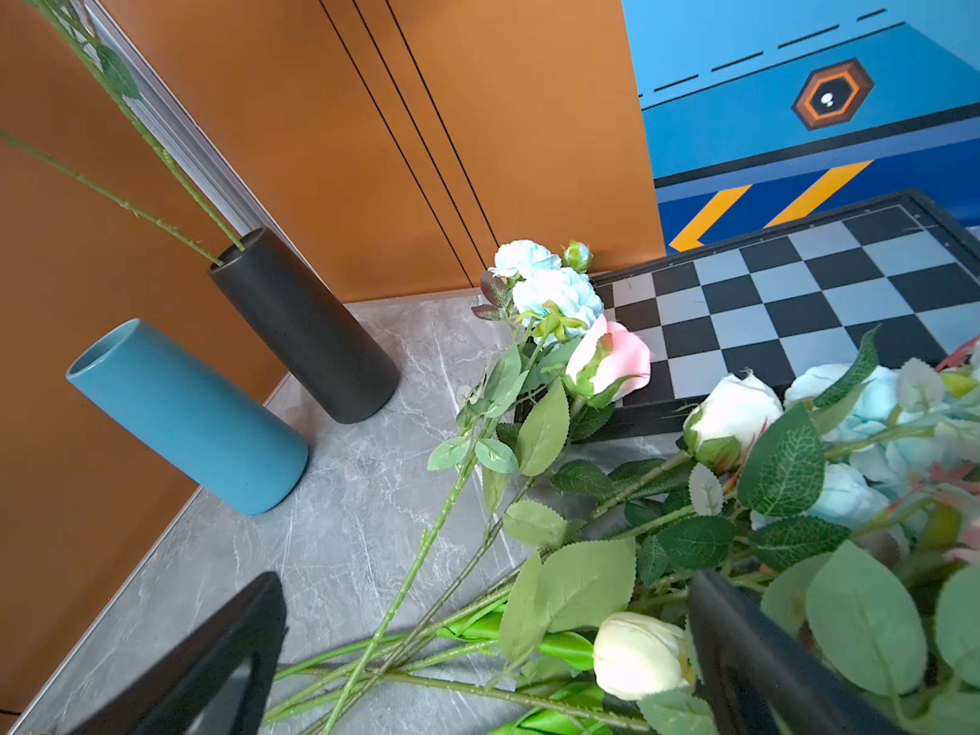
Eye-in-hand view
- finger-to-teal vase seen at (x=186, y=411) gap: 40 centimeters
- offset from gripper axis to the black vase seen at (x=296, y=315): 19 centimeters to the left, then 6 centimeters down
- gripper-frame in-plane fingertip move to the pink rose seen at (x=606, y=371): 8 centimeters to the right, then 4 centimeters down
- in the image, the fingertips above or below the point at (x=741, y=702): above
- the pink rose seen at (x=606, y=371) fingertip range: 21 centimeters
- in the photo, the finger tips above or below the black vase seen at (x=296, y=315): below
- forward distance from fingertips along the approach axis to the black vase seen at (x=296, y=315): 32 centimeters
